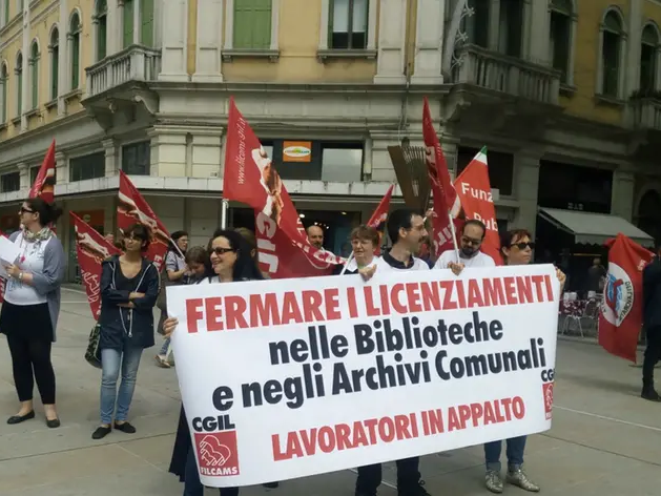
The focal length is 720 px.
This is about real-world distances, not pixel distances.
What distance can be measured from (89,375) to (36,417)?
6.75ft

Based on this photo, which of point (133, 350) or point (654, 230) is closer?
point (133, 350)

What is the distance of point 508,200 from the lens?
61.3 ft

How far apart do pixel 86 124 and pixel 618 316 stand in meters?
18.7

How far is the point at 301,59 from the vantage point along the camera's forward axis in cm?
1789

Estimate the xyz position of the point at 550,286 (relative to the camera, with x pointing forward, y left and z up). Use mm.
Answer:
(5035, -1548, -270)

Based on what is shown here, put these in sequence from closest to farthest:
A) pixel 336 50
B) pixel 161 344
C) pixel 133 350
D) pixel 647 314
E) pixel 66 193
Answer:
pixel 133 350 < pixel 647 314 < pixel 161 344 < pixel 336 50 < pixel 66 193

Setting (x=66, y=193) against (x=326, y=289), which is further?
(x=66, y=193)

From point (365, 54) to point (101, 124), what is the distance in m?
8.68

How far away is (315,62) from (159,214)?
5.51m

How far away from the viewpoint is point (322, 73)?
58.5ft

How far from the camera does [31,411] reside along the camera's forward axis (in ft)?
20.9

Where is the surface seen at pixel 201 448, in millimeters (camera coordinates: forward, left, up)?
(3756, 677, -1049)

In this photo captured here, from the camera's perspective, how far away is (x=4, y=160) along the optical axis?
30.6 metres

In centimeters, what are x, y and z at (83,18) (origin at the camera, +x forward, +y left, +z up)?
(2281, 785, 730)

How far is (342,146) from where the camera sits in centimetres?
1806

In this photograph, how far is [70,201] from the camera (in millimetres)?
23435

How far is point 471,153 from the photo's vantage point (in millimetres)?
18154

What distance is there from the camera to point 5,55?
3046cm

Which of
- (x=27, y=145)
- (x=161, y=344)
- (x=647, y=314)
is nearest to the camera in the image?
(x=647, y=314)

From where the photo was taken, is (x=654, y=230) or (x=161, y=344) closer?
(x=161, y=344)

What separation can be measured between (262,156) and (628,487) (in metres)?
3.56

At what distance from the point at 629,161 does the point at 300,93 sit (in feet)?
35.7
